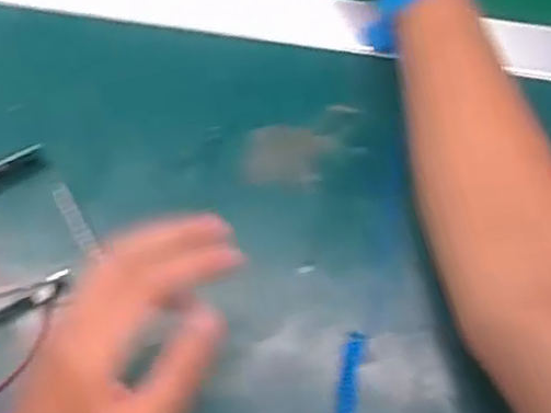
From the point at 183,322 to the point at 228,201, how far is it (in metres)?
0.154

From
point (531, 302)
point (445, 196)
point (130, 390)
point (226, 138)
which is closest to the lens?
point (130, 390)

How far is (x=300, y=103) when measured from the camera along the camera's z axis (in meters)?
0.536

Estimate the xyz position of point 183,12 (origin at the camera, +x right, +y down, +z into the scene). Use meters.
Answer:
(-0.063, -0.133, 0.566)

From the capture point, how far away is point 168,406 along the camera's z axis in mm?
369

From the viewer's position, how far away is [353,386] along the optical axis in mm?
480

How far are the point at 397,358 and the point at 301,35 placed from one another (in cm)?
21.4

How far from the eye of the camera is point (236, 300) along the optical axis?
50.6 centimetres

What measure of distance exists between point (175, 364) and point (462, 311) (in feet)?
0.544

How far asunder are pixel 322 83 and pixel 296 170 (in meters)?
0.063

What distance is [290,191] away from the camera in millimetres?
517

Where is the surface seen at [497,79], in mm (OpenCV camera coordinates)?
(127, -74, 491)

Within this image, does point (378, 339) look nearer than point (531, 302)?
No

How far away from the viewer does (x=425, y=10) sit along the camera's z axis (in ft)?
1.596

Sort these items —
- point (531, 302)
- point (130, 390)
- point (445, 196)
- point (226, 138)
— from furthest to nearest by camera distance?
point (226, 138) > point (445, 196) > point (531, 302) > point (130, 390)

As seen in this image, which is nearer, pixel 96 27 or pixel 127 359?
pixel 127 359

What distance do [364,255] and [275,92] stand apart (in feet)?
0.388

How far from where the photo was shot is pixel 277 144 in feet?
1.726

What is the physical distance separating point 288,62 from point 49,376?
0.271m

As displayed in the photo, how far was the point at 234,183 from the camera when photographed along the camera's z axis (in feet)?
1.708

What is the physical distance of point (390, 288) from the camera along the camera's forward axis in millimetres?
500

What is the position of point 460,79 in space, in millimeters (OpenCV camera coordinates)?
(104, -72, 480)
